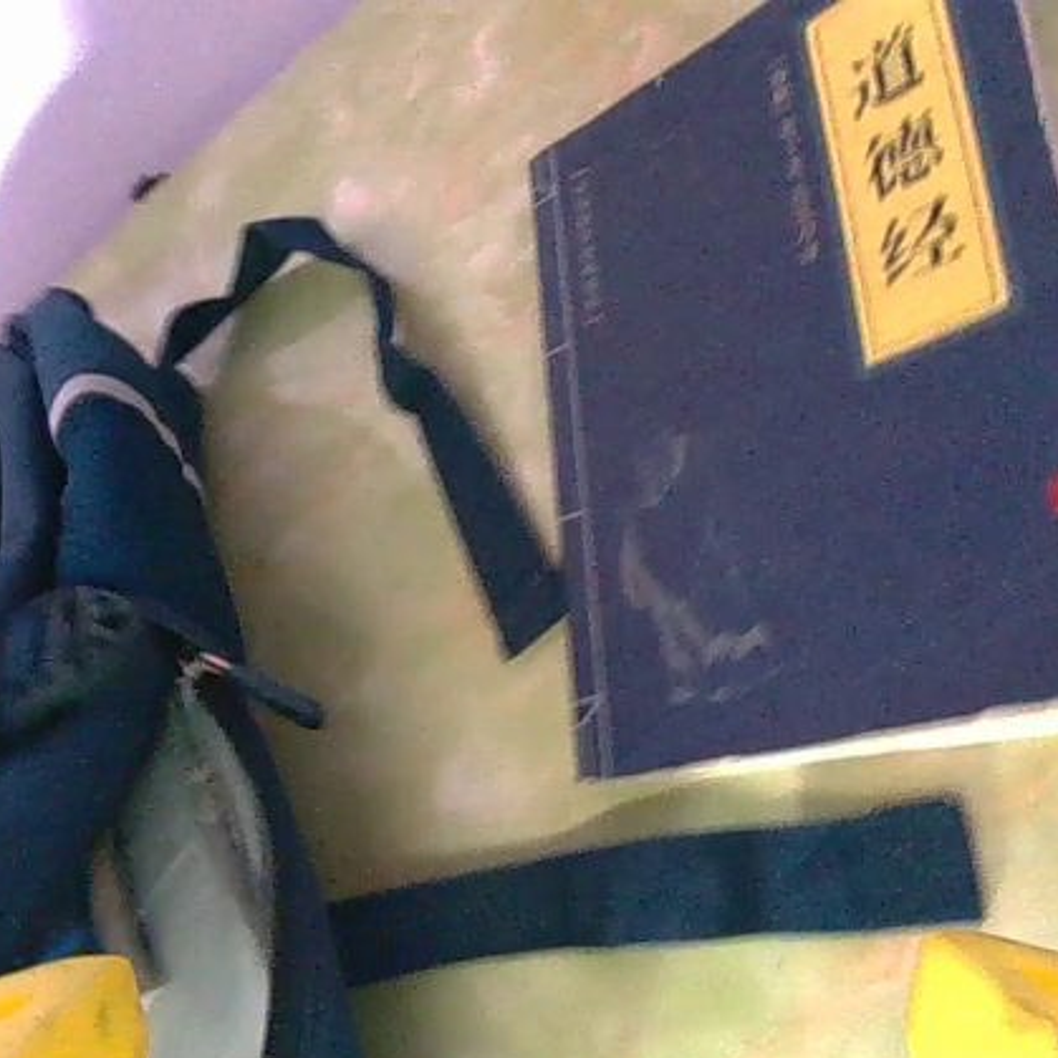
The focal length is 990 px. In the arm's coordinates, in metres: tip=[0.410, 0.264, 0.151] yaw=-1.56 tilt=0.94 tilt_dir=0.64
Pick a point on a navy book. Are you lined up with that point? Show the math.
Navy book: pixel (852, 402)
Spot straight below the gripper: (952, 932)
Offset right in the picture ≈ 0.000 m
Offset up in the picture ≈ 0.109 m
Picture right, in the arm's axes = (cos(yaw), sin(yaw)) = (cos(-1.56), sin(-1.56)) = (0.011, -1.000)
Picture up, in the arm's axes = (-sin(yaw), cos(yaw)) = (1.000, 0.011)
Move = offset right × picture right + offset up × picture up = 0.000 × (0.011, -1.000) + 0.109 × (1.000, 0.011) = (0.109, 0.001) m
Target = tip + move = (0.410, 0.264) + (0.109, 0.001) = (0.519, 0.265) m
Distance to move = √(0.109² + 0.001²) = 0.109 m
Lined up (within 0.02 m)? 0.109 ≥ 0.02, so no
